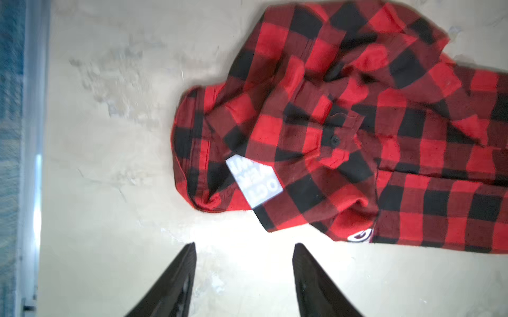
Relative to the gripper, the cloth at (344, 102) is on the right.
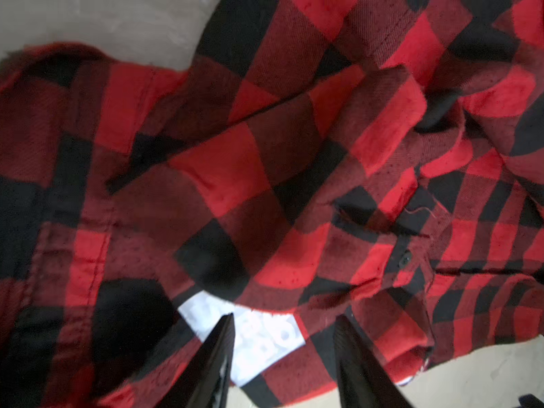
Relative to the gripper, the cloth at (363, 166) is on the right.
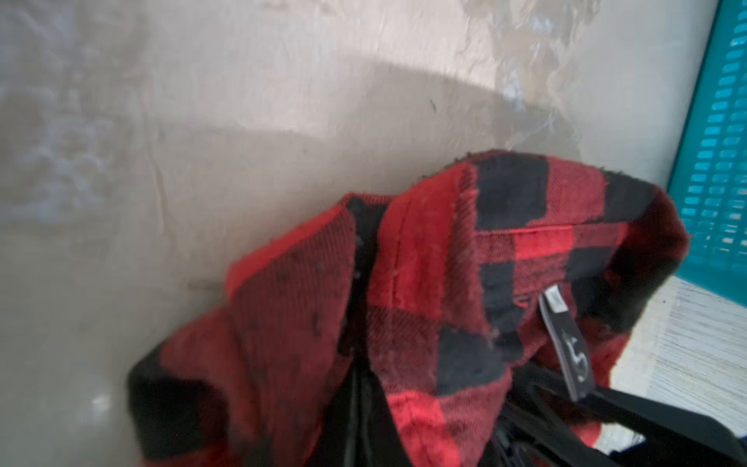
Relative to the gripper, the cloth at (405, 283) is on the right.
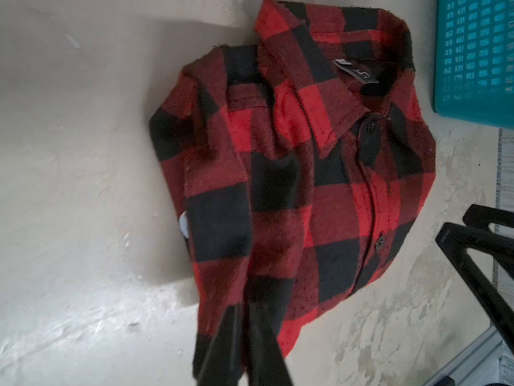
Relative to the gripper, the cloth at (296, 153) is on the right.
